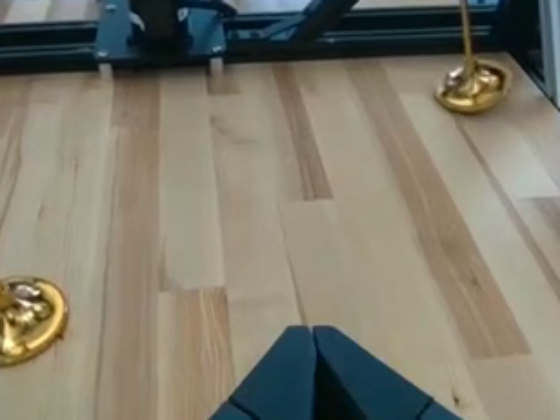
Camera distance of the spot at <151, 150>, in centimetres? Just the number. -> 52.2
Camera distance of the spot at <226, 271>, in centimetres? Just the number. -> 41.3
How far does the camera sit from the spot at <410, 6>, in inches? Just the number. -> 28.7
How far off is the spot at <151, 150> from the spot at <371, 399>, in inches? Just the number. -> 18.6
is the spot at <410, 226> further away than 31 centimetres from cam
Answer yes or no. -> yes
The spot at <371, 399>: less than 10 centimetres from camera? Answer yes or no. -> yes
